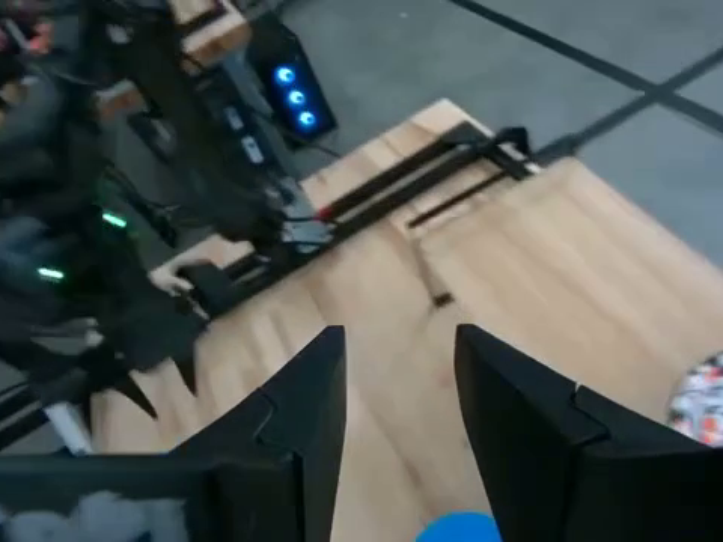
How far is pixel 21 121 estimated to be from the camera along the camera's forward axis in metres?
0.356

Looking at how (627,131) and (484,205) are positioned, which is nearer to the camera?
(484,205)

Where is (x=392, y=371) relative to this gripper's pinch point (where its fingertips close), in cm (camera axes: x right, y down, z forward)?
(2.7, 10.7, 50.6)

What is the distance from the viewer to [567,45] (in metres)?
2.272

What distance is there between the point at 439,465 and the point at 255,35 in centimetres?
214.8

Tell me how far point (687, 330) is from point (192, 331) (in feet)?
1.340

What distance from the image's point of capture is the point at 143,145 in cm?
242.0

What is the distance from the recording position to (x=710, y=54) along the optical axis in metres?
1.938

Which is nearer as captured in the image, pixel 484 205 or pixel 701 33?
pixel 484 205

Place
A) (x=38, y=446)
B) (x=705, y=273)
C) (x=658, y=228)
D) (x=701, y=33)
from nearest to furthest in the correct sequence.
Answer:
(x=705, y=273) → (x=658, y=228) → (x=38, y=446) → (x=701, y=33)

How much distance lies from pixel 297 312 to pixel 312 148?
1776 mm

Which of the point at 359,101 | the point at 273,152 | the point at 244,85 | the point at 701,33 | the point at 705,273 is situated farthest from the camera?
the point at 359,101

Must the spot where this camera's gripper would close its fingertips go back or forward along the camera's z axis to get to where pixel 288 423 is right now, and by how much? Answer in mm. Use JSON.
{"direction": "back", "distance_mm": 45}

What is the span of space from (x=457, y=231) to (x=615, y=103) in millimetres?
1816

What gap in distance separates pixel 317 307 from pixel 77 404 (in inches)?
15.69

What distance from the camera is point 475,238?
0.506 m

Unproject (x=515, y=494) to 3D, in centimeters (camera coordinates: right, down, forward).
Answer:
(2.5, 3.6, 7.7)

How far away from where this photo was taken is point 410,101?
2.386 meters

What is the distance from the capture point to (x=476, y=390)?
0.092 metres

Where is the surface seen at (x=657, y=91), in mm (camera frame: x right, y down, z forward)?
(1172, -713, 1912)

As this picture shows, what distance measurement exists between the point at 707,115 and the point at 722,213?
1.563 feet

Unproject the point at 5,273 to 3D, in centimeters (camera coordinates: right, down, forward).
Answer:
(-24.0, 0.2, 32.9)

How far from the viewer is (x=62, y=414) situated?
680 millimetres

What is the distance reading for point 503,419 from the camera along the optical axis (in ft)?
0.266

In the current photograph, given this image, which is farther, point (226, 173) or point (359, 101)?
point (359, 101)

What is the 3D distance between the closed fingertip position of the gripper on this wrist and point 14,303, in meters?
0.338

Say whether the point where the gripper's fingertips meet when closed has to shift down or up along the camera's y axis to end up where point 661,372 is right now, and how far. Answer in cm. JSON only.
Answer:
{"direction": "down", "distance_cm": 6.0}
